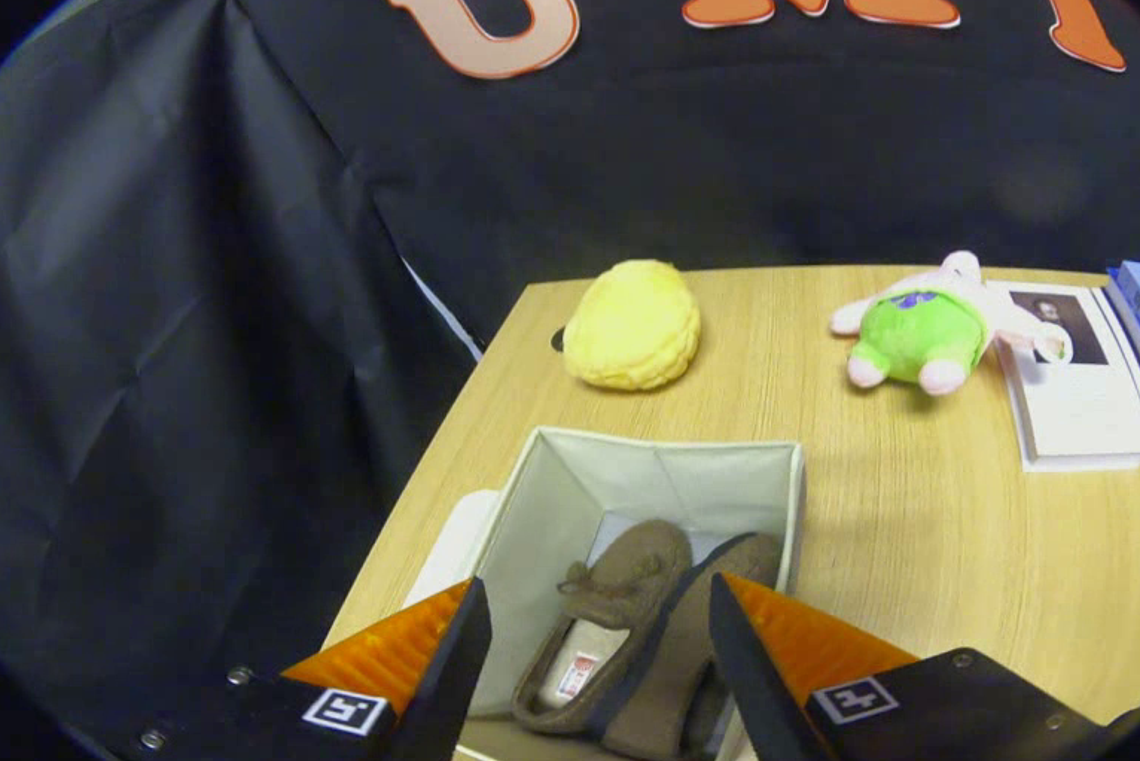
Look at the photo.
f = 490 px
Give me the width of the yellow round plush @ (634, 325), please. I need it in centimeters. 14.6 centimeters
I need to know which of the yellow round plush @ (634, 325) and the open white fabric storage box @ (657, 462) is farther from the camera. the yellow round plush
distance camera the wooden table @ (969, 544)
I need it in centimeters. 28.8 centimeters
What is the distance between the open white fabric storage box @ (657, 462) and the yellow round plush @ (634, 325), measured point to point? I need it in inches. 8.5 inches
